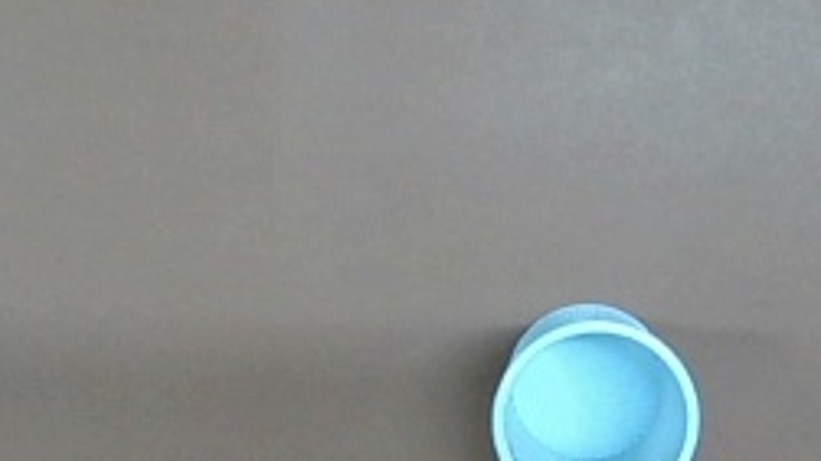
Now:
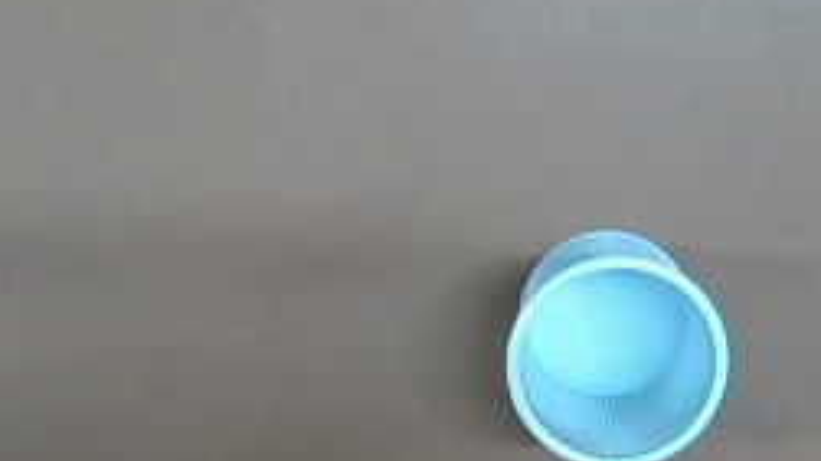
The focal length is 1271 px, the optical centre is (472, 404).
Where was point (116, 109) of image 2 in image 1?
[136, 182]
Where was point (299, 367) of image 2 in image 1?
[298, 426]
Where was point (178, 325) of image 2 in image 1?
[185, 384]
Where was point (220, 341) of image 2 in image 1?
[225, 400]
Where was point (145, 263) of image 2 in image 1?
[157, 325]
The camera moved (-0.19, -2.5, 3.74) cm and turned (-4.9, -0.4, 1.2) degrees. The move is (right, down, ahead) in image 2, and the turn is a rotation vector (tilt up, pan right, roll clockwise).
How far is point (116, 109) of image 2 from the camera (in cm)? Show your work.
In image 1: (136, 182)
Lens distortion: small
Corrected for the turn = (136, 182) rotated by (4.9, 0.4, -1.2) degrees = (134, 76)
Shift in y = 76 - 109 = -33 px
Pixels from centre = 76 - 404 = -328 px
Depth = (focal length * move down - pixels from centre * move ahead) / shift = (1271 * (-2.5) - (-328) * 3.74) / (-33) = (-3177.5 - (-1226.72)) / (-33) = -1950.78 / (-33) = 59.1 cm
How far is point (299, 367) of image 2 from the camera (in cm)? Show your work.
In image 1: (298, 426)
Lens distortion: small
Corrected for the turn = (298, 426) rotated by (4.9, 0.4, -1.2) degrees = (306, 321)
Shift in y = 321 - 367 = -46 px
Pixels from centre = 321 - 404 = -83 px
Depth = (focal length * move down - pixels from centre * move ahead) / shift = (1271 * (-2.5) - (-83) * 3.74) / (-46) = (-3177.5 - (-310.42)) / (-46) = -2867.08 / (-46) = 62.3 cm
